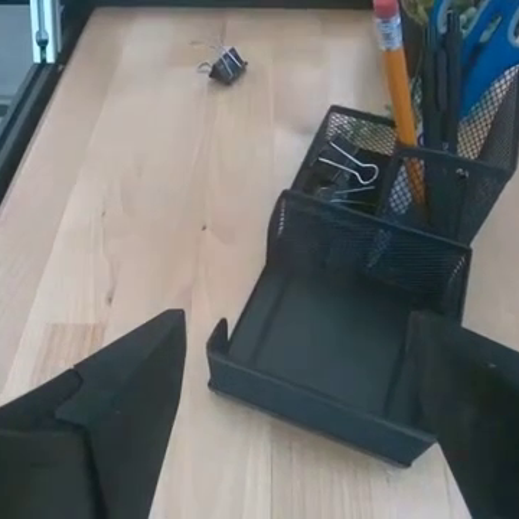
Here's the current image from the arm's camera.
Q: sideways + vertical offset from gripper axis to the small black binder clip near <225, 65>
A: Go 3.9 cm to the left and 7.0 cm up.
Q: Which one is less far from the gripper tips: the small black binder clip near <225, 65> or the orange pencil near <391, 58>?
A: It's the orange pencil.
